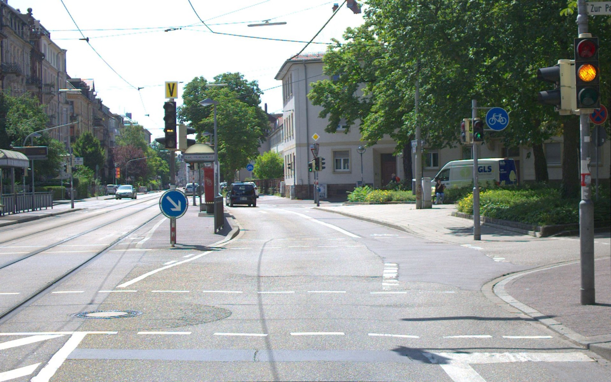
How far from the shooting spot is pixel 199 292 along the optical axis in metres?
15.3

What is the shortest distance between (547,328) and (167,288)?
6137 mm

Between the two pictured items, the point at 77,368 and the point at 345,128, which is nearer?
the point at 77,368

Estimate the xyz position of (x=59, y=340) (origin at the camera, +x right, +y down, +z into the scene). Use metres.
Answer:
(-2.31, 1.45, 10.34)

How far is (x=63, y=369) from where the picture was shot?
880 centimetres

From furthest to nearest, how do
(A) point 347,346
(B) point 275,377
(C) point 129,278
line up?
(C) point 129,278, (A) point 347,346, (B) point 275,377

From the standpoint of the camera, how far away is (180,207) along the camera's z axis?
2441cm

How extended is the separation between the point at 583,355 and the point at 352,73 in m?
63.2

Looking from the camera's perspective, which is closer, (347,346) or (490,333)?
(347,346)

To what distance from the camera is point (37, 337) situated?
1059 centimetres

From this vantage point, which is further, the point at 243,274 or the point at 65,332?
the point at 243,274

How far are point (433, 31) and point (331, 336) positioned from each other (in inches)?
880

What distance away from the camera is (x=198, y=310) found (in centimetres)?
1301

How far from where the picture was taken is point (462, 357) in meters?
9.64

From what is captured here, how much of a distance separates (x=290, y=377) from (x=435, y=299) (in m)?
6.43

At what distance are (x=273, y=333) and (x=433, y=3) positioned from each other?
899 inches

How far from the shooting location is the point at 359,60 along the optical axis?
71.1m

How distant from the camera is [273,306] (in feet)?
44.4

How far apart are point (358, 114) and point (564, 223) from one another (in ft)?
143

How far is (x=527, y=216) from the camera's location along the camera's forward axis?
30985 millimetres

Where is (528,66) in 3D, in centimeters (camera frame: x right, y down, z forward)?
(629, -336, 3047)

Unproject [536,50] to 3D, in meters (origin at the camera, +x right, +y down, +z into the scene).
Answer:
(6.48, -3.77, 30.35)

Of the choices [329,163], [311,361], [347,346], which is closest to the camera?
[311,361]
